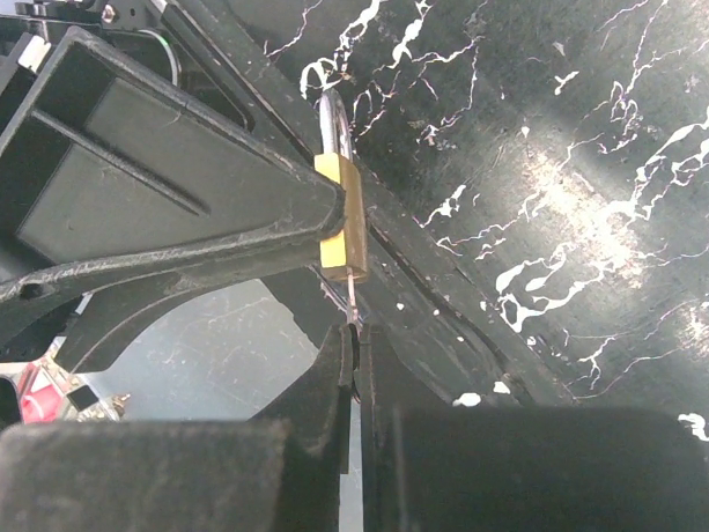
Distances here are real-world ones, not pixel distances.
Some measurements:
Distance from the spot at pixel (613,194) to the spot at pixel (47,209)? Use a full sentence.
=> The Euclidean distance from the spot at pixel (47,209) to the spot at pixel (613,194) measures 0.283m.
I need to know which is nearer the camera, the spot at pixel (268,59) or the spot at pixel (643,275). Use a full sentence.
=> Of the spot at pixel (268,59) and the spot at pixel (643,275), the lower depth value goes to the spot at pixel (643,275).
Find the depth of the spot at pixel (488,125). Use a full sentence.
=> The spot at pixel (488,125) appears at a camera distance of 0.315m.
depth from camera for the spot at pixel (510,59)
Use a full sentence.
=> From the viewpoint of this photo, the spot at pixel (510,59) is 0.297m away.
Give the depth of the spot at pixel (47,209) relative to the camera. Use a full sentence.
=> The picture puts the spot at pixel (47,209) at a depth of 0.137m.
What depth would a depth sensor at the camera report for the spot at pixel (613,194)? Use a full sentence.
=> The spot at pixel (613,194) sits 0.291m from the camera.
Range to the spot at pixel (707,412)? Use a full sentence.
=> The camera sees the spot at pixel (707,412) at a depth of 0.301m.
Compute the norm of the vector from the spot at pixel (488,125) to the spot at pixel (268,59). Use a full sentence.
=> Between the spot at pixel (488,125) and the spot at pixel (268,59), the distance is 0.180m.
